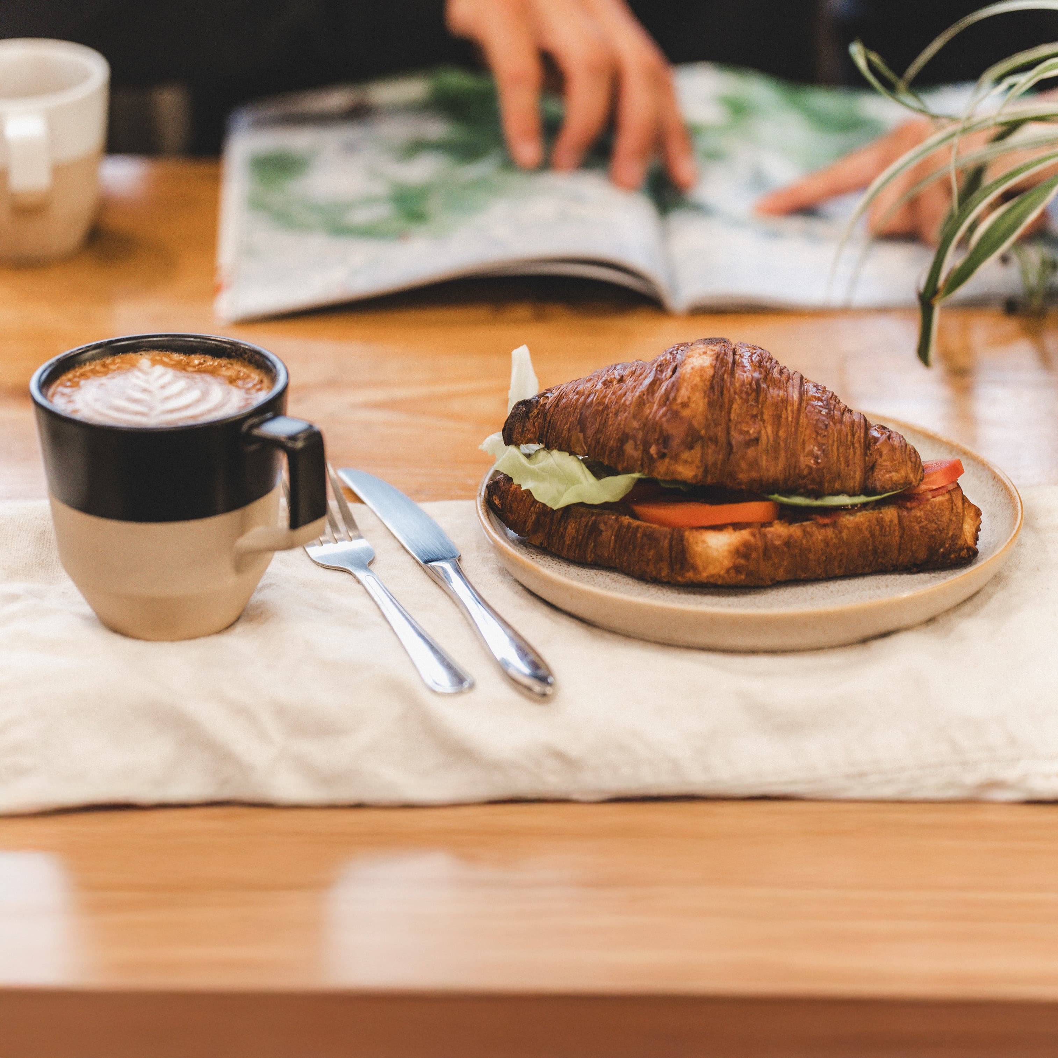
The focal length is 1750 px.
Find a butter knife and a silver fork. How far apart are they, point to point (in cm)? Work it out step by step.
Butter knife: at (452, 578), depth ~ 65.0 cm
Silver fork: at (399, 620), depth ~ 62.9 cm
Gap in the image plane ~ 2.3 cm
Depth gap = 65.0 - 62.9 = 2.1 cm
Total distance = sqrt(gap in the image plane**2 + depth gap**2) = sqrt(2.3**2 + 2.1**2) = 3.1 cm
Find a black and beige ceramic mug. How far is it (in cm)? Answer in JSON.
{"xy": [175, 495], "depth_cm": 57.3}
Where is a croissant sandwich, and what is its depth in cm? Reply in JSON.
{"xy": [719, 473], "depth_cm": 61.3}
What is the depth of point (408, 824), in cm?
56.8
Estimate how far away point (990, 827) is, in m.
0.570
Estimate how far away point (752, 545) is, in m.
0.609
